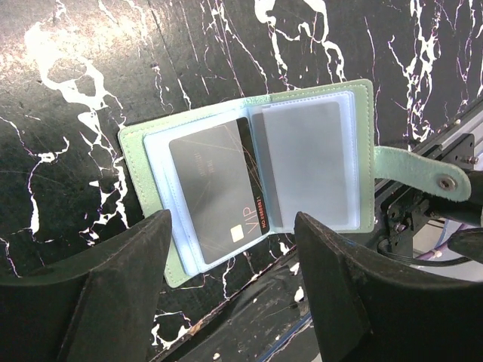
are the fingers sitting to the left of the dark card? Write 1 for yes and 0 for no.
0
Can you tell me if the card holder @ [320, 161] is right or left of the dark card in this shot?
Right.
